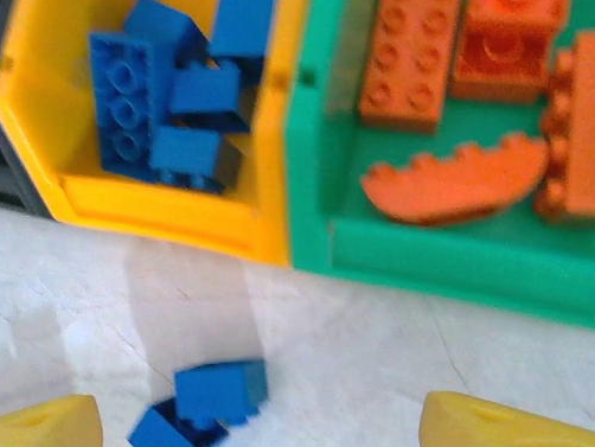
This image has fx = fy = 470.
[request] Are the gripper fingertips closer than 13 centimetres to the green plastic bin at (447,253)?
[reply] Yes.
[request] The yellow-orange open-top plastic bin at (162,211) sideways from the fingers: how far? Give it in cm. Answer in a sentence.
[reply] The off-center distance of the yellow-orange open-top plastic bin at (162,211) from the gripper centerline is 3.9 centimetres left.
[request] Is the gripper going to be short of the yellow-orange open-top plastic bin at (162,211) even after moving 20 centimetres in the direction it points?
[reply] No.
